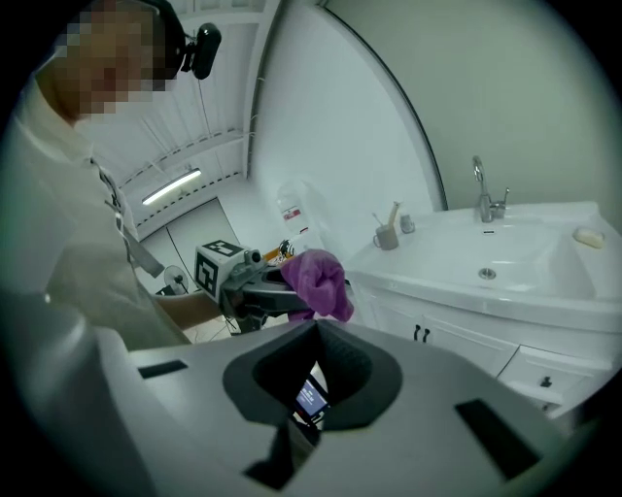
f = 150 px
What depth would a depth sensor at the camera report for the spot at (306, 205)?
Answer: The distance from the camera to the spot at (306, 205) comes out to 1.59 m.
How far back from the lens is the spot at (256, 198)?
Answer: Seen from the camera, the spot at (256, 198) lies at a depth of 3.73 m.
How far into the scene is the spot at (371, 131), counting from the camera?
Answer: The distance from the camera to the spot at (371, 131) comes out to 0.65 m.
